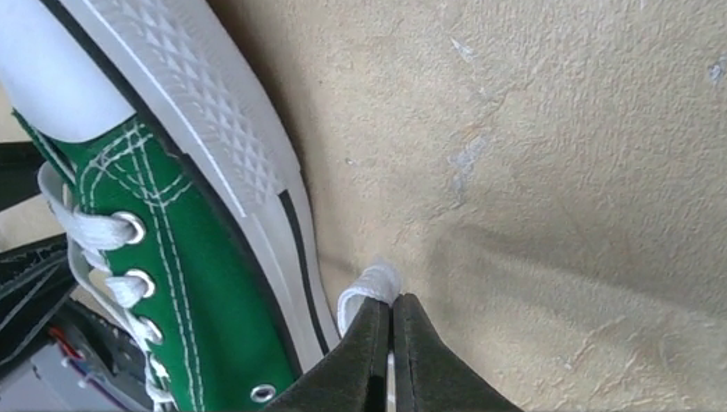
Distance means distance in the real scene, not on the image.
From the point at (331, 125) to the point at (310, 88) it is 0.011 m.
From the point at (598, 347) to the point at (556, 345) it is 0.012 m.
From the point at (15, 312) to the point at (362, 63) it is 0.176 m.
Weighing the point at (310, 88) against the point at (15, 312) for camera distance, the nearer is the point at (310, 88).
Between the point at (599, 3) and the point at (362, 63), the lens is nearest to the point at (599, 3).
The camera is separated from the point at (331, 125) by 0.159 m.
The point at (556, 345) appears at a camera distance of 0.156 m.
